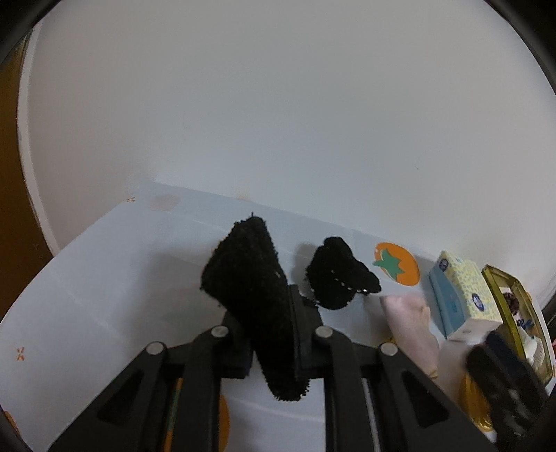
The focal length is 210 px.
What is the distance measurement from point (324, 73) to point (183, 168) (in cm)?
27.9

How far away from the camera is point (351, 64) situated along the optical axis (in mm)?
193

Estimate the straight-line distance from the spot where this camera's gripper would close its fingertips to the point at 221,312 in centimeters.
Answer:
8.0

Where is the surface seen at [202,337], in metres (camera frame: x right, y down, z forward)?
(-0.027, 0.039, 0.073)

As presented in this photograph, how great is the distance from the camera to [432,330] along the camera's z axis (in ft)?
0.62

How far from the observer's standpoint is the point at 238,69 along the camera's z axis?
0.23m

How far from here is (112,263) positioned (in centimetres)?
20.1

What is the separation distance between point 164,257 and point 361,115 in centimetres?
31.1

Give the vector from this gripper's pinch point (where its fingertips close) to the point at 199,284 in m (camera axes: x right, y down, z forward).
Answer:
(-0.075, 0.014, 0.077)

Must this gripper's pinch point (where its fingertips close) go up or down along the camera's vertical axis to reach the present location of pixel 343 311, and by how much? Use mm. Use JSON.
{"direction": "down", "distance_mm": 44}

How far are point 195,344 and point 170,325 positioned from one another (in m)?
0.12

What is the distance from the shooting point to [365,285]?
181 mm

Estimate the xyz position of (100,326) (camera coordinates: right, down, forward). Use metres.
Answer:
(-0.162, 0.084, 0.139)

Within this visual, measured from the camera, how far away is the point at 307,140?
275 mm

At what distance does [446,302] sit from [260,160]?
342 millimetres

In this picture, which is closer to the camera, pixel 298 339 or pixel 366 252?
pixel 298 339

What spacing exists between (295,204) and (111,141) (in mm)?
429

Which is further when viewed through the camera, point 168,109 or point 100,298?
point 168,109

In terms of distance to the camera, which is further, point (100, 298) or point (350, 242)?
point (350, 242)

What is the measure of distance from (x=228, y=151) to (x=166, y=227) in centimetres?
15.0

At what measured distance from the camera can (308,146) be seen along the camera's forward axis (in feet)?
0.92

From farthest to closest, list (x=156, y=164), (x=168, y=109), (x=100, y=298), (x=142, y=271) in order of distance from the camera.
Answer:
(x=156, y=164) > (x=168, y=109) > (x=142, y=271) > (x=100, y=298)

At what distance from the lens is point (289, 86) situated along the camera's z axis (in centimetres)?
23.3

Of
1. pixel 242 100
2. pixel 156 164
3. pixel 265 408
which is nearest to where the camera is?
pixel 265 408

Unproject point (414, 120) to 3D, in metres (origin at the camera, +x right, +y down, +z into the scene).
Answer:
(0.198, -0.162, 0.211)

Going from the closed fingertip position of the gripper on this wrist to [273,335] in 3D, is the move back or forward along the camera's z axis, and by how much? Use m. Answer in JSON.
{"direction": "back", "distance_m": 0.057}

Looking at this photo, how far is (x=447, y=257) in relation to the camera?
0.754 feet
